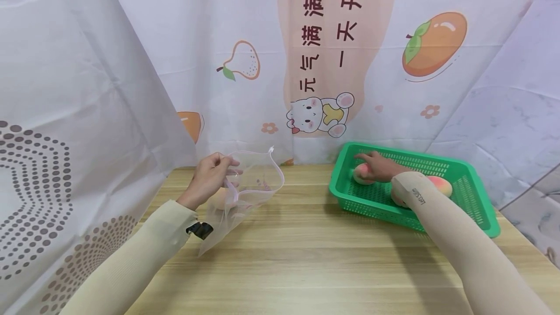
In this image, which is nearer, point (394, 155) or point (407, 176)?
point (407, 176)

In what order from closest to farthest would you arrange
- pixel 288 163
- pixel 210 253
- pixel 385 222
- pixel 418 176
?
pixel 418 176, pixel 210 253, pixel 385 222, pixel 288 163

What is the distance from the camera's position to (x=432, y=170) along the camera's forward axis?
1.995 ft

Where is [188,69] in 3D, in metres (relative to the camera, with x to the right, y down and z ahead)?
(-0.229, -0.238, 0.490)

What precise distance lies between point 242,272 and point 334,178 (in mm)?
328

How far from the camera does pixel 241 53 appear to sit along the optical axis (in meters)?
0.481

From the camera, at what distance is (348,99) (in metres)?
0.558

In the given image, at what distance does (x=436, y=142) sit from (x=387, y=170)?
320 mm

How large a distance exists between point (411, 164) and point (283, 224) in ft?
1.470

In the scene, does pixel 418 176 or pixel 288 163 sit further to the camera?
pixel 288 163

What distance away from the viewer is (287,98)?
54.0 centimetres

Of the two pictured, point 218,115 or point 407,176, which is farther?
point 218,115

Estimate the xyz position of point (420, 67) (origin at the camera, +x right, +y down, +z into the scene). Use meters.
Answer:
(0.344, -0.251, 0.506)

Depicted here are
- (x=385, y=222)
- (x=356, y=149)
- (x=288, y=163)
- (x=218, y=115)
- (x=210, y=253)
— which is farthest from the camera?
(x=288, y=163)

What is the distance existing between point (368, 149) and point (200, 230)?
1.795 ft

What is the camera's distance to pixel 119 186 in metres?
0.501

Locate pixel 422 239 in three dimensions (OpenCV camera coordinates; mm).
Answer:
(342, 221, 496)

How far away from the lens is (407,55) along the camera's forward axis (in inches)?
19.31

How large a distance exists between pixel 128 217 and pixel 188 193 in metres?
0.309

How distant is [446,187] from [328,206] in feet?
1.035

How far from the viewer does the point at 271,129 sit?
618 mm

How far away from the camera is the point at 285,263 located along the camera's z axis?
1.505ft

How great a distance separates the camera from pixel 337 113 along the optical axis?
59.2cm
